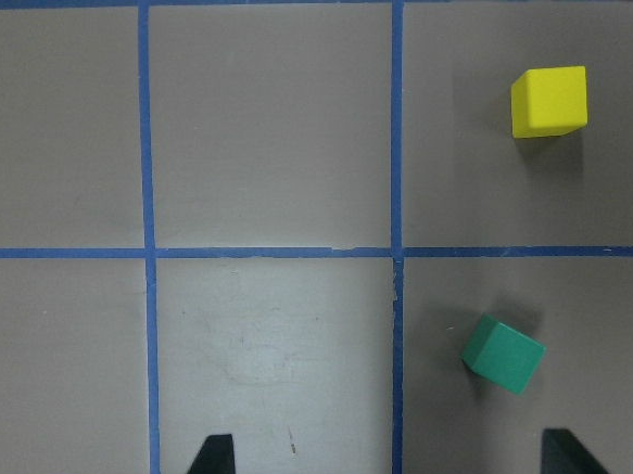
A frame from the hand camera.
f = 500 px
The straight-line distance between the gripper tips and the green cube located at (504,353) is 30 cm.
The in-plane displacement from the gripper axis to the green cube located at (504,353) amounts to 12 cm to the right and 5 cm down.
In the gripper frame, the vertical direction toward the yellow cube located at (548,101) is up.
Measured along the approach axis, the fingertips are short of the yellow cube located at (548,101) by 28 cm.
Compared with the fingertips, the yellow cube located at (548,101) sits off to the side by 16 cm to the right.
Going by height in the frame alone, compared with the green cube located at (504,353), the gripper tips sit lower.
